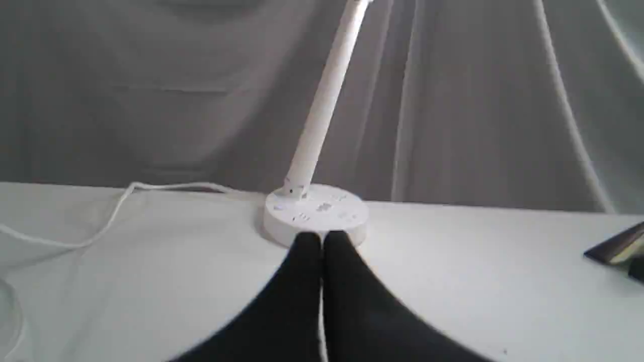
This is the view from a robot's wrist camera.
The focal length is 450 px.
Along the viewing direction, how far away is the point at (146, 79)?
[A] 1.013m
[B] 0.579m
A

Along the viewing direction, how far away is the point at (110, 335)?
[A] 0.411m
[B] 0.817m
A

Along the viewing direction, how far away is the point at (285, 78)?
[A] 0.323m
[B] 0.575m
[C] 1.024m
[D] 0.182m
C

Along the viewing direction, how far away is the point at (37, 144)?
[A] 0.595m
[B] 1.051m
B

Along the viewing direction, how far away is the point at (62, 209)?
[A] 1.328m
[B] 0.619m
B

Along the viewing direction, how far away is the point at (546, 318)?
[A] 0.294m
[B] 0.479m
B

